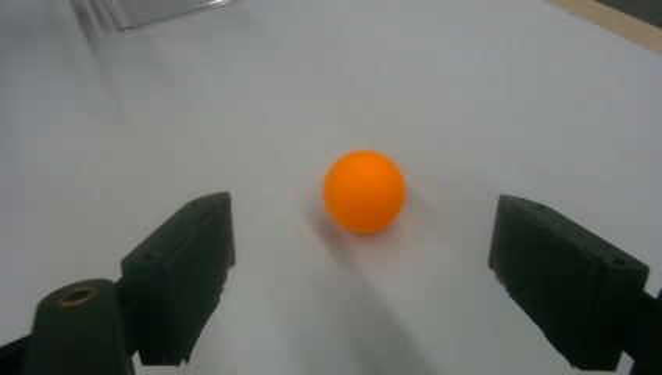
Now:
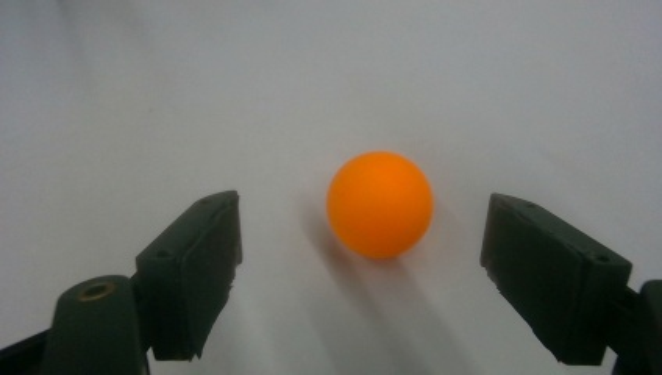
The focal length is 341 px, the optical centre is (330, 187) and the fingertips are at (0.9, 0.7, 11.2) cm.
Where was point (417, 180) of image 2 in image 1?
[392, 172]
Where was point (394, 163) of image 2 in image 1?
[374, 159]
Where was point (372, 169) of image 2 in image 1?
[357, 163]
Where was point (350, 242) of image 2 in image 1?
[343, 221]
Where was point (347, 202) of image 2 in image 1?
[339, 188]
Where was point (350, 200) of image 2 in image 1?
[341, 187]
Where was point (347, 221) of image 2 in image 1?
[340, 202]
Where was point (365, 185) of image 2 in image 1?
[352, 174]
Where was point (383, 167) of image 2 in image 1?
[365, 162]
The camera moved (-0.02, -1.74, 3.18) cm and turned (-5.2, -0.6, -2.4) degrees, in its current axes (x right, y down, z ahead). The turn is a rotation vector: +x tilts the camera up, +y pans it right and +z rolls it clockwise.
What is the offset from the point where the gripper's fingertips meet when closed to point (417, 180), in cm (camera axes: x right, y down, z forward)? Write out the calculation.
Same point in image 1: (392, 172)
Lens distortion: small
Corrected for the turn = (392, 172) rotated by (5.2, 0.6, 2.4) degrees = (397, 143)
Parallax in y = 143 - 180 = -37 px
Pixels from centre = 143 - 187 = -44 px
Depth = (focal length * move down - pixels from centre * move ahead) / parallax = (341 * (-1.74) - (-44) * 3.18) / (-37) = (-593.34 - (-139.92)) / (-37) = -453.42 / (-37) = 12.3 cm
Right of the camera = (x - centre x) * depth / focal length = (417 - 330) * 12.3 / 341 = 3.1 cm
Down from the camera = (y - centre y) * depth / focal length = (180 - 187) * 12.3 / 341 = -0.3 cm
From the fingertips = (right, down, depth) - fingertips = (3.1, -0.3, 12.3) - (0.9, 0.7, 11.2) = (2.2, -1.0, 1.1) cm
Between the fingers? maybe
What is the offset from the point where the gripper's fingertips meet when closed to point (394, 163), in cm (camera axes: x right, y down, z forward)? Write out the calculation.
Same point in image 1: (374, 159)
Lens distortion: small
Corrected for the turn = (374, 159) rotated by (5.2, 0.6, 2.4) degrees = (380, 129)
Parallax in y = 129 - 163 = -34 px
Pixels from centre = 129 - 187 = -58 px
Depth = (focal length * move down - pixels from centre * move ahead) / parallax = (341 * (-1.74) - (-58) * 3.18) / (-34) = (-593.34 - (-184.44)) / (-34) = -408.9 / (-34) = 12.0 cm
Right of the camera = (x - centre x) * depth / focal length = (394 - 330) * 12.0 / 341 = 2.3 cm
Down from the camera = (y - centre y) * depth / focal length = (163 - 187) * 12.0 / 341 = -0.8 cm
From the fingertips = (right, down, depth) - fingertips = (2.3, -0.8, 12.0) - (0.9, 0.7, 11.2) = (1.4, -1.5, 0.8) cm
Between the fingers? maybe
